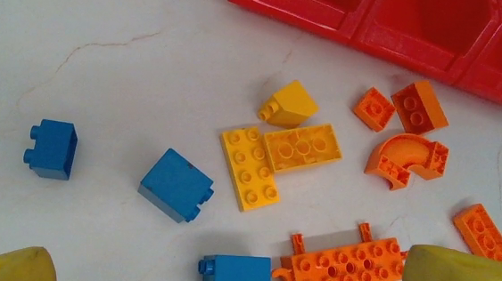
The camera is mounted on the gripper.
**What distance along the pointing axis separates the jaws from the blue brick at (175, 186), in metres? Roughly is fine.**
0.12 metres

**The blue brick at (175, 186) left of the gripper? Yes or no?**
Yes

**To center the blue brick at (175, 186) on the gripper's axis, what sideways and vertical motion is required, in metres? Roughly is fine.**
0.03 metres left / 0.06 metres down

